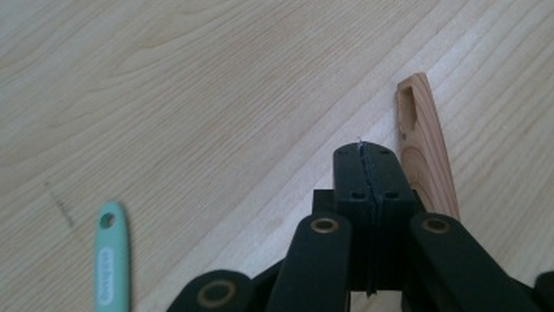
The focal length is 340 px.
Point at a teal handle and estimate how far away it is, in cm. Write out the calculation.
Position in the image: (114, 269)
Edges: (95, 270), (129, 270)
Span in the image = 129 - 95 = 34 px
True span ~ 1.5 cm
Depth = focal length * true span / span in the image = 340 * 1.5 / 34 = 15.0 cm
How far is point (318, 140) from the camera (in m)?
0.164
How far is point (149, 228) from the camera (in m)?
0.159
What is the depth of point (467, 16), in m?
0.175
